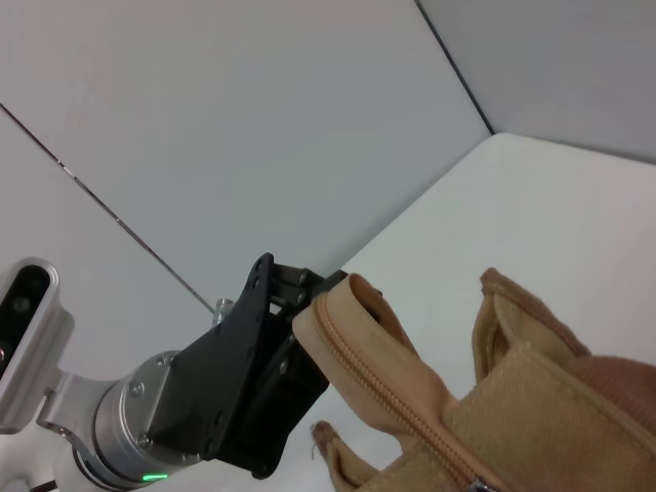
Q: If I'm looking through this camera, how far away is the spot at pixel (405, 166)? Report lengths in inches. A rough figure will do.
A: 30 inches
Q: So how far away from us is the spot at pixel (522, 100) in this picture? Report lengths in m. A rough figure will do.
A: 0.66 meters
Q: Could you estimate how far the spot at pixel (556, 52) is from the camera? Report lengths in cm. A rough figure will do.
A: 55 centimeters
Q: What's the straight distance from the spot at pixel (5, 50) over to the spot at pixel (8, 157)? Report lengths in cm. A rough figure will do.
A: 10 centimeters
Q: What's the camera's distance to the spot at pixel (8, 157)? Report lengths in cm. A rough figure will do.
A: 62 centimeters
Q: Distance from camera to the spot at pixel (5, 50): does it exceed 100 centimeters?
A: no
